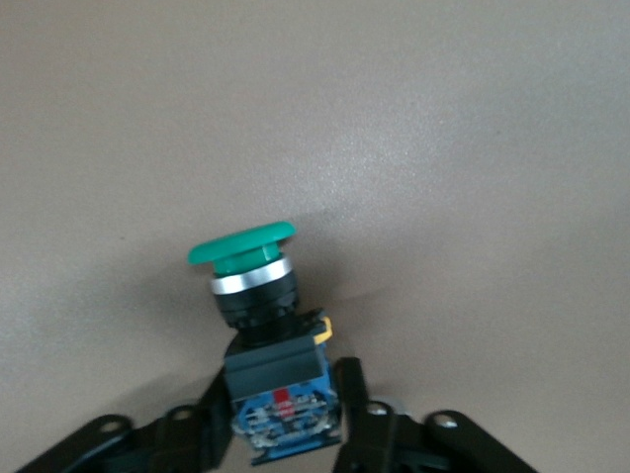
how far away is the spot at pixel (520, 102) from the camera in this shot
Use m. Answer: 0.149 m.
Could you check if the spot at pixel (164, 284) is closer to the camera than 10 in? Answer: Yep.
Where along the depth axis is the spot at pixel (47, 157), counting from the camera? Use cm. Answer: 14.7 cm.
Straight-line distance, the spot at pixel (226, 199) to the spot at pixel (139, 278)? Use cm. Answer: 4.6 cm.
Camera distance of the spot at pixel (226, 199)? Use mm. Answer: 148 mm.
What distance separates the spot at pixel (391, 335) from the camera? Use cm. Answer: 15.1 cm.
